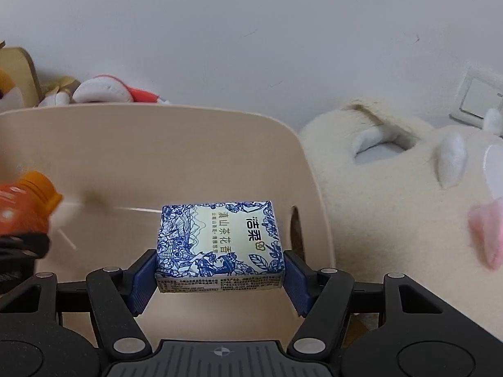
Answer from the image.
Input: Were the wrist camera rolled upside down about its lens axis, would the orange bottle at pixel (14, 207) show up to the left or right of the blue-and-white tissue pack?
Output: right
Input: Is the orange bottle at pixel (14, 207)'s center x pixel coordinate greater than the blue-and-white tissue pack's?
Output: no
